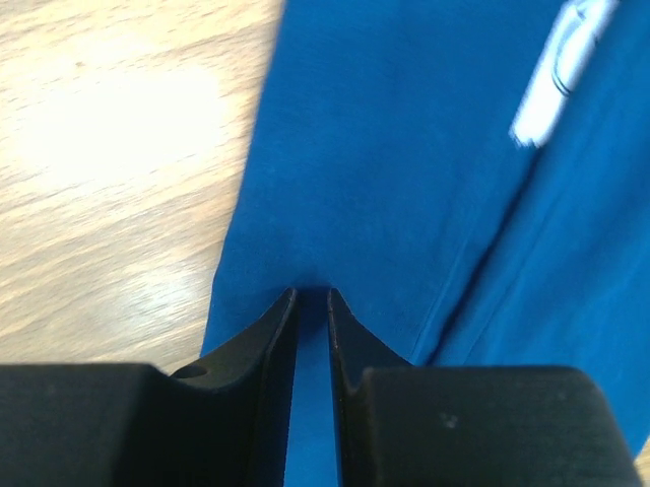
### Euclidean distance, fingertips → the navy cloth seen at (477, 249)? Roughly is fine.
7 cm

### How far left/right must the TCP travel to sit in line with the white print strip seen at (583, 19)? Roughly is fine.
right 9 cm

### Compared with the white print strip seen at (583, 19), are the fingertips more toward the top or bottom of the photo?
bottom

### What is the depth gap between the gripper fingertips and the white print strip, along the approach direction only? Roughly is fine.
7 cm

